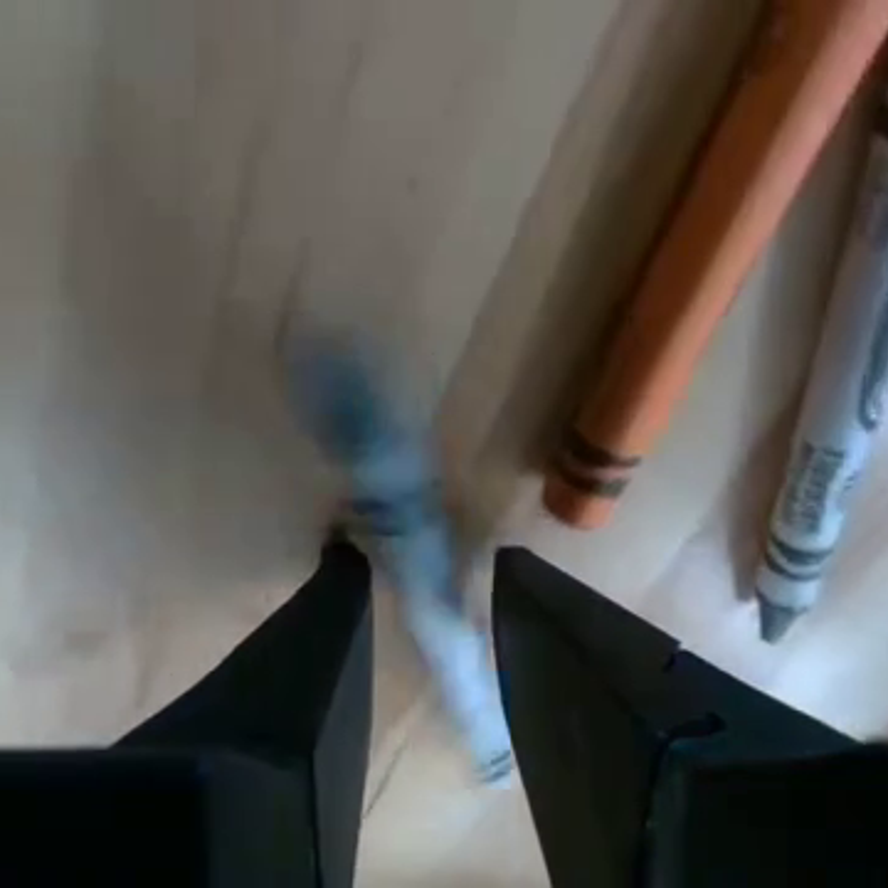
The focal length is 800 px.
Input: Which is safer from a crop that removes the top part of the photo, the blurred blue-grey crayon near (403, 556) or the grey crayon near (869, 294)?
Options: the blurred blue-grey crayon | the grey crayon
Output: the blurred blue-grey crayon
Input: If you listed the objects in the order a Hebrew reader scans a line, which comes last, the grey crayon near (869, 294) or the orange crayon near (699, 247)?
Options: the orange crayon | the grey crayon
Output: the orange crayon
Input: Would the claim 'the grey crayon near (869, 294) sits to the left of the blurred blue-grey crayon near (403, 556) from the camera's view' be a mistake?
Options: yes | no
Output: yes
